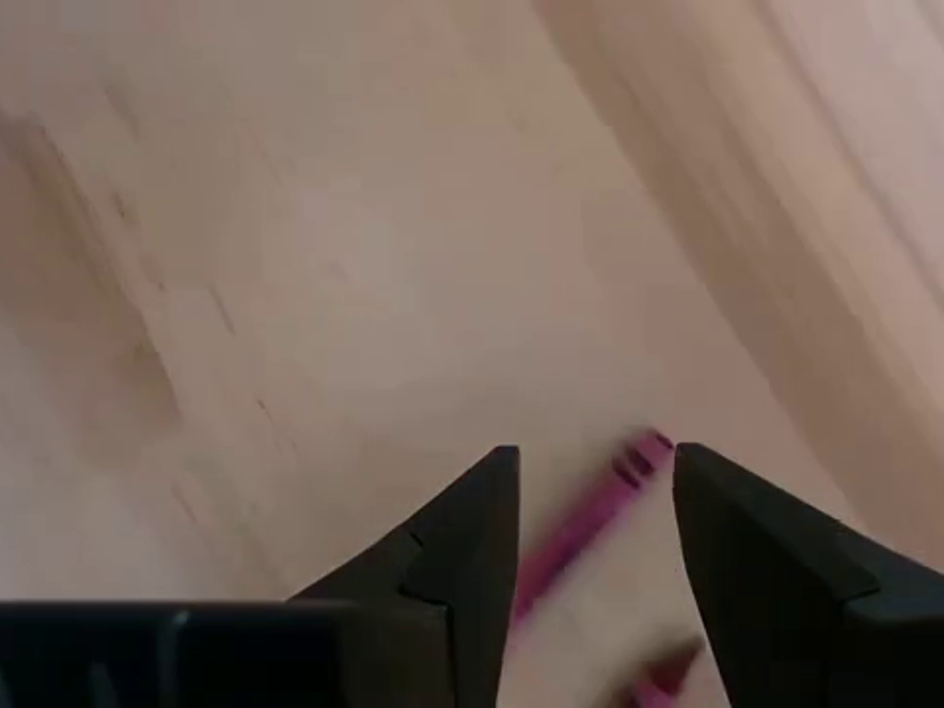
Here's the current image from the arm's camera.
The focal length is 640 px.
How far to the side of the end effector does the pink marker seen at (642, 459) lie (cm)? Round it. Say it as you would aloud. Right one centimetre
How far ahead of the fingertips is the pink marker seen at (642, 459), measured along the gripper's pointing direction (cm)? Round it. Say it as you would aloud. Three centimetres
